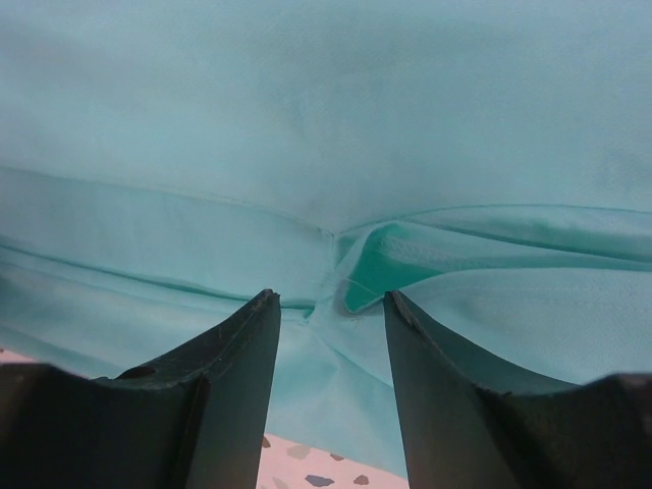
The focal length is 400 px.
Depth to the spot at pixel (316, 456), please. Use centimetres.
The spot at pixel (316, 456) sits about 25.9 centimetres away.
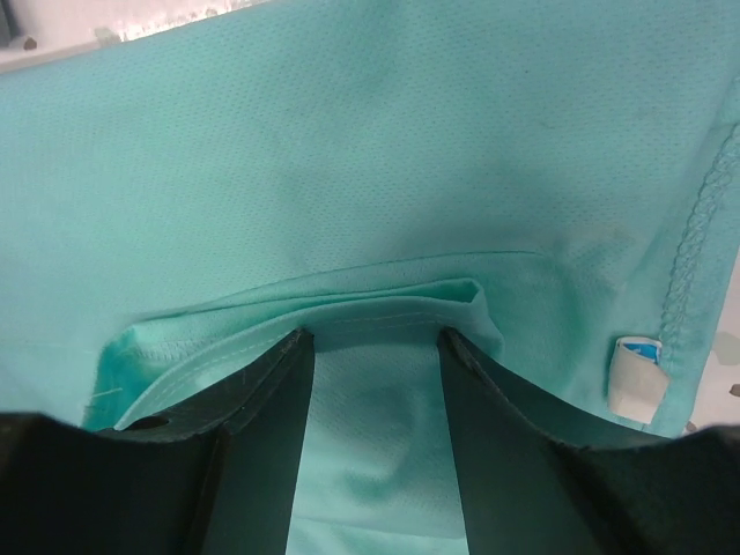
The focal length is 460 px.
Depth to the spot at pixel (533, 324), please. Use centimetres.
The spot at pixel (533, 324) sits about 14.2 centimetres away.
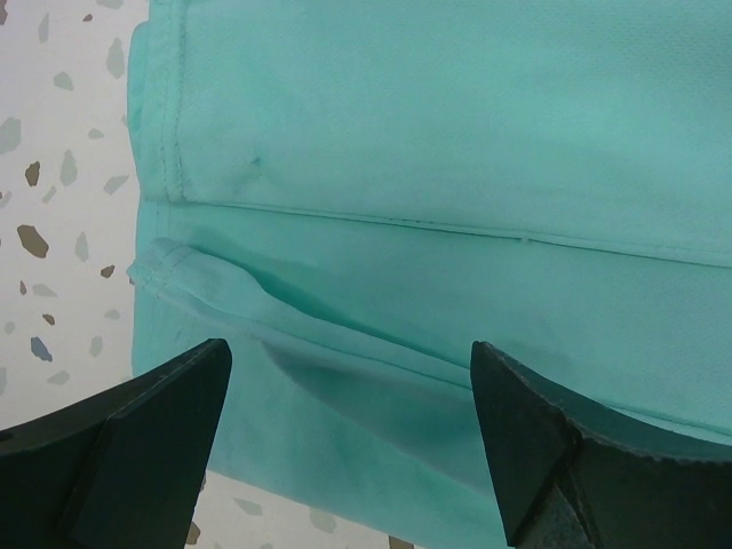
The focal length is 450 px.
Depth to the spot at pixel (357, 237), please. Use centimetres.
The spot at pixel (357, 237) sits about 18.3 centimetres away.
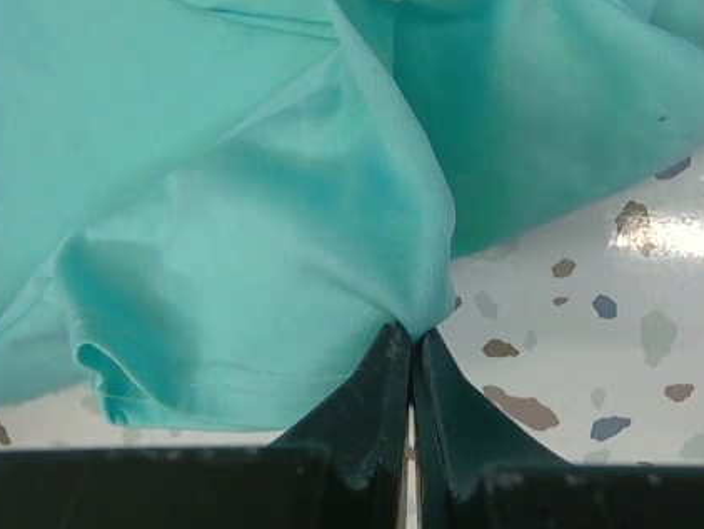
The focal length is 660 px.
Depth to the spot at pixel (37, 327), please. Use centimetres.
The spot at pixel (37, 327) sits about 28.9 centimetres away.
